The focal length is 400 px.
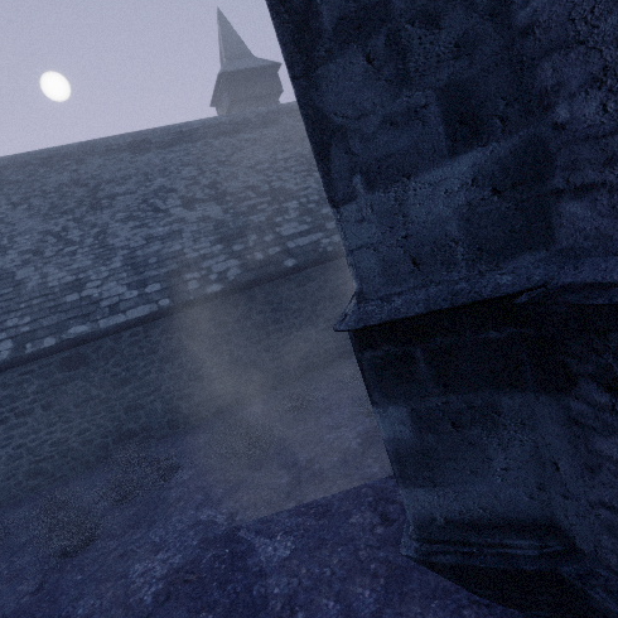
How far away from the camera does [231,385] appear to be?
32.9ft

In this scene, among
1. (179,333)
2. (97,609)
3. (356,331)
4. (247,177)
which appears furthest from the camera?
(247,177)

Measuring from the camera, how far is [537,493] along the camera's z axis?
278 centimetres

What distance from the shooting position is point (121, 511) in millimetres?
6597

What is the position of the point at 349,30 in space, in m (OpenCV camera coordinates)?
(0.26, -1.72, 2.63)

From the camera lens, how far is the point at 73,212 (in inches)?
468

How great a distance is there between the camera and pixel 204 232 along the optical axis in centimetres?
1124

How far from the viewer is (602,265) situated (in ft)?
7.01

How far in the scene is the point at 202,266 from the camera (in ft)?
33.9

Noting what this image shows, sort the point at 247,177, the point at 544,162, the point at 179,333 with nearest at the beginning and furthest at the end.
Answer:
the point at 544,162, the point at 179,333, the point at 247,177

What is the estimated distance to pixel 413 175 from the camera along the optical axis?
2681 millimetres

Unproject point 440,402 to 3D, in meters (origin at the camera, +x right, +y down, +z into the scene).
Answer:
(0.97, 0.69, 2.90)

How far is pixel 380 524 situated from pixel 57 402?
7.70 m

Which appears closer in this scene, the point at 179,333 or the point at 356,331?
the point at 356,331

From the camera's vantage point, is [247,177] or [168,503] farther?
[247,177]

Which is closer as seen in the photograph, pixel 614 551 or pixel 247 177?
pixel 614 551

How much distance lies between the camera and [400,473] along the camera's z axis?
3.21 meters

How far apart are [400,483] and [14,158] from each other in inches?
642

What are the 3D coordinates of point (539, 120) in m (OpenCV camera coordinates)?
(1.28, -1.03, 2.27)

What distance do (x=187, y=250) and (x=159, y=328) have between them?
237cm

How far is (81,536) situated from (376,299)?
5.90 m

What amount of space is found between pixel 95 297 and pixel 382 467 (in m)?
7.73

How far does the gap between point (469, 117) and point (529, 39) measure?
0.44 m
